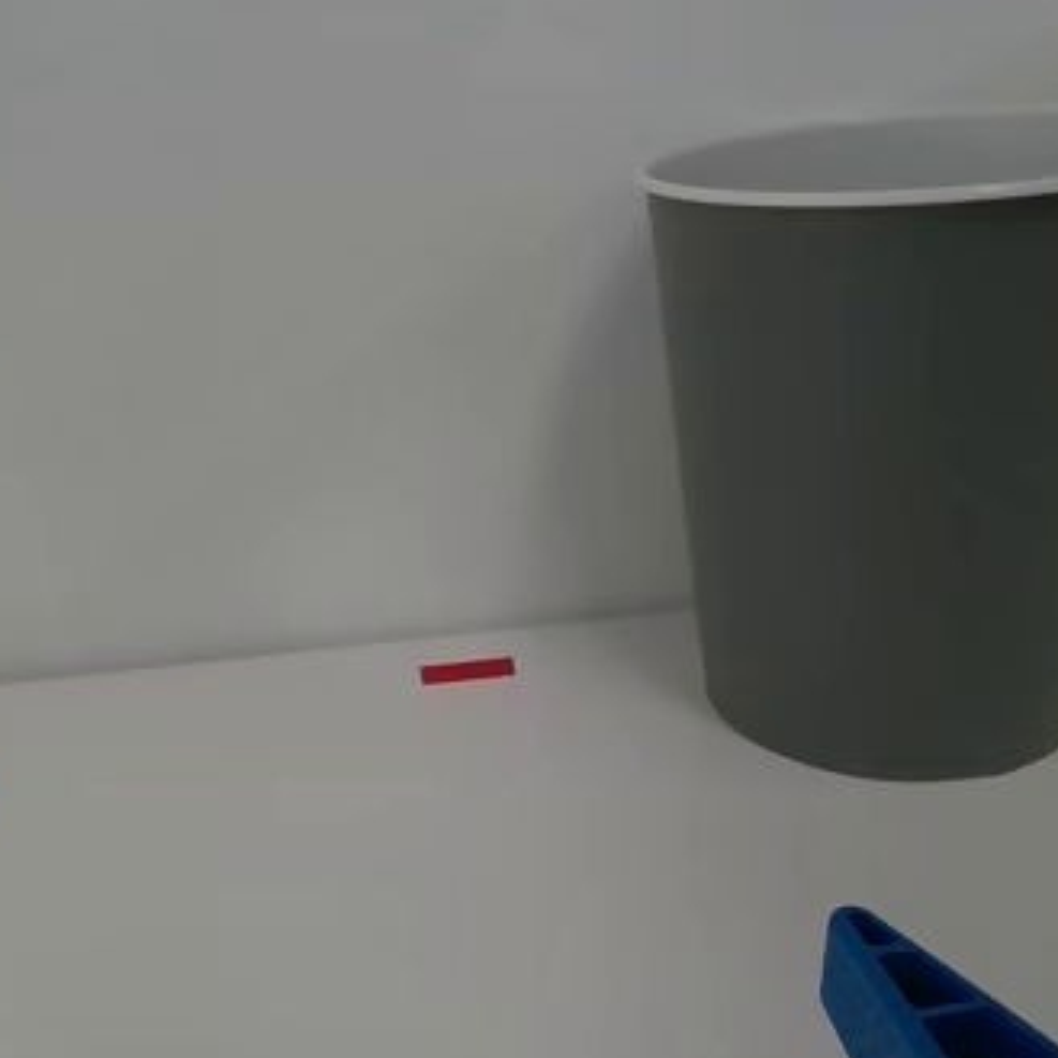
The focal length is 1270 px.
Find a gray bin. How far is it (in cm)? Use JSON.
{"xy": [911, 432], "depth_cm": 42.0}
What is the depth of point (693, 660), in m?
0.611
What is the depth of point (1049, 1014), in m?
0.378
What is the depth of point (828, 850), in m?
0.461
